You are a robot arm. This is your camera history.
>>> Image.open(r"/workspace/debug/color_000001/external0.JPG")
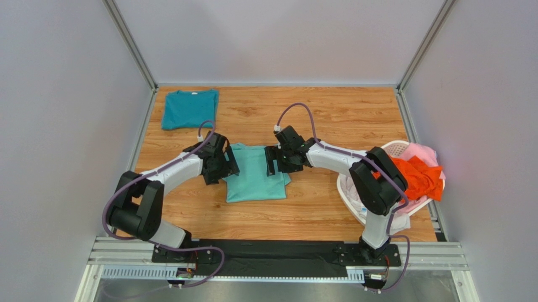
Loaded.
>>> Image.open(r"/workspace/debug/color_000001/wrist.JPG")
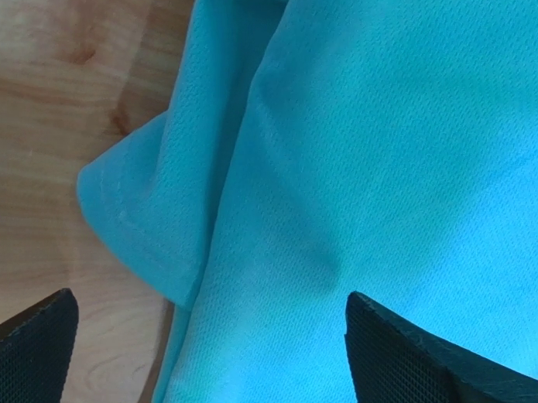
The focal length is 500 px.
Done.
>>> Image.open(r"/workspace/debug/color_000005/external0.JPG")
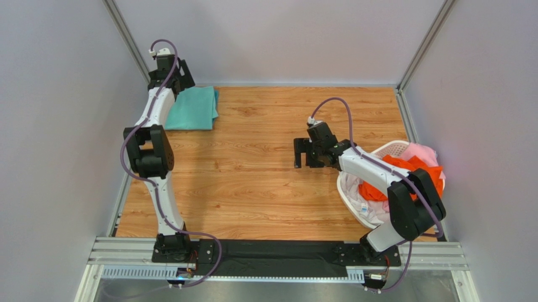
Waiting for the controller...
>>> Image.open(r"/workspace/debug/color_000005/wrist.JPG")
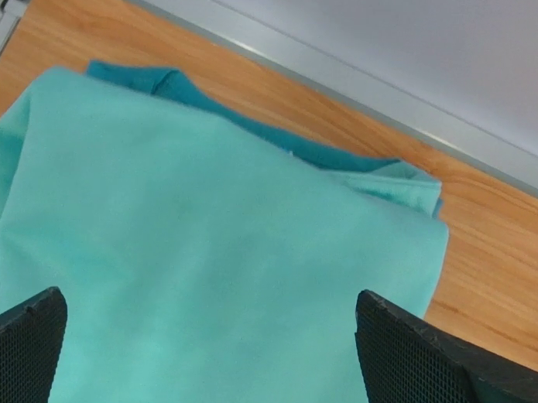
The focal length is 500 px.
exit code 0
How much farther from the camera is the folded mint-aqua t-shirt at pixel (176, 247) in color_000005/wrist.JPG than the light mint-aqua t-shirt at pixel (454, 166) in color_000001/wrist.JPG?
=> 118mm
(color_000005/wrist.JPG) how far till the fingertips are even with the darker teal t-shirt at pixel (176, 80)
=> 192mm
